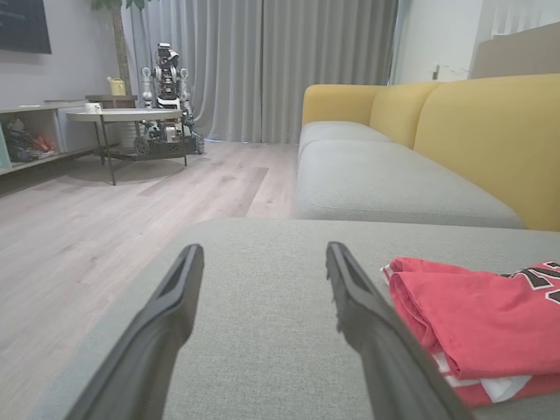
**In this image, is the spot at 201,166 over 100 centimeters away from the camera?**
Yes.

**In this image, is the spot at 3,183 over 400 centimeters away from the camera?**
No.

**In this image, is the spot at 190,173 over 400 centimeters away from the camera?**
No.

